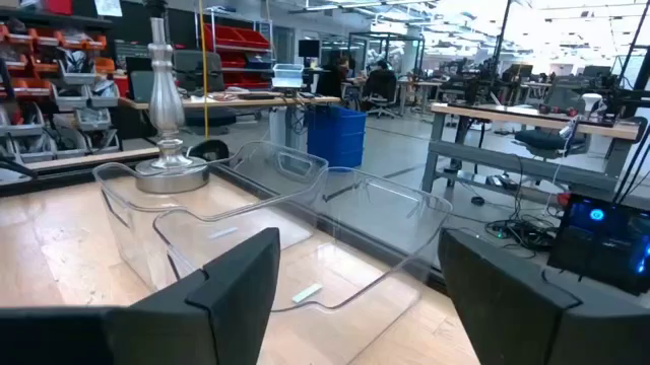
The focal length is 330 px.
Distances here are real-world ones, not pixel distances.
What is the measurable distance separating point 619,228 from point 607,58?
2.824 metres

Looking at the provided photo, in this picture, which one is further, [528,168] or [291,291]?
[528,168]

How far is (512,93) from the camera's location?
2.157 meters

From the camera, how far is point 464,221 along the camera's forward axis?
239.2 cm

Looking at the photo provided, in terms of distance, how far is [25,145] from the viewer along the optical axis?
5.924 feet

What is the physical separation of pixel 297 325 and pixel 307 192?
0.160 meters

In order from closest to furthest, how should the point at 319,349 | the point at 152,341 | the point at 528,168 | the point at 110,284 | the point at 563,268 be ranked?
the point at 152,341 → the point at 319,349 → the point at 110,284 → the point at 563,268 → the point at 528,168

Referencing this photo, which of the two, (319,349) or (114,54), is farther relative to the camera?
(114,54)

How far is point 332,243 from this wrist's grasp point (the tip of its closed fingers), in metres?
0.354

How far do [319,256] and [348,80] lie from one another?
4.841 m

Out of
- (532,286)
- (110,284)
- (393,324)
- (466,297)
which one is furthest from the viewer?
(110,284)

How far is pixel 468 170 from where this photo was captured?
9.186 ft

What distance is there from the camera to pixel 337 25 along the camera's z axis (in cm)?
482.3

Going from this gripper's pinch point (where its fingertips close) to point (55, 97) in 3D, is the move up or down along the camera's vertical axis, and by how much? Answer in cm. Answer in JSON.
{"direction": "up", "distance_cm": 48.5}

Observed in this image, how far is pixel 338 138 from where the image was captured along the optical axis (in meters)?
3.226

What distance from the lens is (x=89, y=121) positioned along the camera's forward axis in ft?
6.212

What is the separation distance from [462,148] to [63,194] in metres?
2.433

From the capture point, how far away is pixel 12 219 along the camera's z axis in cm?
45.9

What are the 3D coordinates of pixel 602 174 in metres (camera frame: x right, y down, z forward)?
(1.615, -0.049, 1.899)

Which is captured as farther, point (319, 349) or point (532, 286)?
point (319, 349)

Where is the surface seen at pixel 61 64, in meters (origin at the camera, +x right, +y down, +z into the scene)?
(-1.420, -0.635, 1.726)

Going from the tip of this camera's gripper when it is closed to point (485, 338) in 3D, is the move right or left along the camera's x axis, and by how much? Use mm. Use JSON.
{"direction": "right", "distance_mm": 28}

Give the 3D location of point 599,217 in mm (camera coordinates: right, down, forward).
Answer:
(1561, 197, 1856)

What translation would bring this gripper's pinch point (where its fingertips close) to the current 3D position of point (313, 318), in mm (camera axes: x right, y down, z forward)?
(-24, 115, 211)

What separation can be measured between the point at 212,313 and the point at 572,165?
8.533 ft

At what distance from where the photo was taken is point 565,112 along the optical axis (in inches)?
74.82

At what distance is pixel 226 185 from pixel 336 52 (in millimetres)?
4645
